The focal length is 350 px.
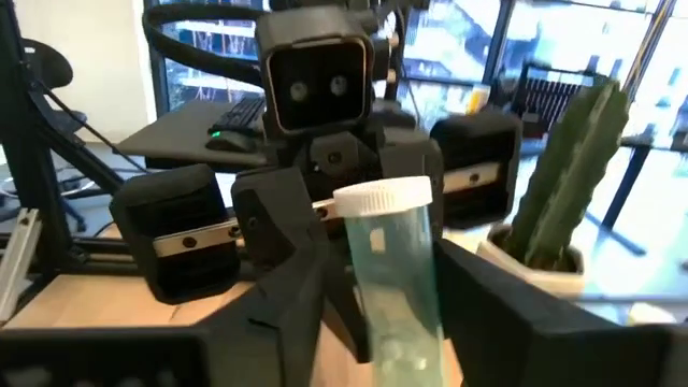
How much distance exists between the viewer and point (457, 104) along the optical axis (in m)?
3.317

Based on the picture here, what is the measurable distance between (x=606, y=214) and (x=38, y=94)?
11.592 feet

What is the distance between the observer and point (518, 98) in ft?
6.570

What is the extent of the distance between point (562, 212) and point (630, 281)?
2350 millimetres

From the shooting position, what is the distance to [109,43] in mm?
2818

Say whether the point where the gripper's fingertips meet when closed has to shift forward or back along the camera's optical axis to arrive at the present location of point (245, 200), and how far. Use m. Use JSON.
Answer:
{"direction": "forward", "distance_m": 0.033}

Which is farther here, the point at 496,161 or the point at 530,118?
the point at 530,118

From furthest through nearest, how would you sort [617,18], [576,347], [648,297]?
1. [617,18]
2. [648,297]
3. [576,347]

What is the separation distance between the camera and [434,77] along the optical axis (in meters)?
3.230

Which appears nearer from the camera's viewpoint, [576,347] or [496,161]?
[576,347]

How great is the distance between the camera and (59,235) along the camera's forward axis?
1.575ft

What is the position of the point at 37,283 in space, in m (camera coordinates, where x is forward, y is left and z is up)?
(0.476, 0.435, -0.124)

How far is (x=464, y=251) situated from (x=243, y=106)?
1182mm

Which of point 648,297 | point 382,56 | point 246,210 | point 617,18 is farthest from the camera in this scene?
point 617,18

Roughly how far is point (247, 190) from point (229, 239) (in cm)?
2.7

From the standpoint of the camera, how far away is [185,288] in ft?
0.525

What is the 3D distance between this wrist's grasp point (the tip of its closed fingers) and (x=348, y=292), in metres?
0.021

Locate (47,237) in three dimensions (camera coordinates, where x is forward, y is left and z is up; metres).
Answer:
(0.475, 0.419, -0.060)

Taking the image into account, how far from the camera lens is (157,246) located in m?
0.147

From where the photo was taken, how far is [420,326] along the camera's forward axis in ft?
0.298

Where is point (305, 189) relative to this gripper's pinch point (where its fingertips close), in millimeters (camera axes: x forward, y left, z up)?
(36, 29, 20)

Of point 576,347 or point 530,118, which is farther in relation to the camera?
point 530,118

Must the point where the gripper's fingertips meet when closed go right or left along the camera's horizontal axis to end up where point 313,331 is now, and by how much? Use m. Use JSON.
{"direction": "left", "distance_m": 0.020}

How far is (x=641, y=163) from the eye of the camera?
2.550m

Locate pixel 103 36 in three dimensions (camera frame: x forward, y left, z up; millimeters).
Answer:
(2788, 2006, 1276)

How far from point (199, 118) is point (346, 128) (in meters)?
1.030

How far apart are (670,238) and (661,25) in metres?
1.934
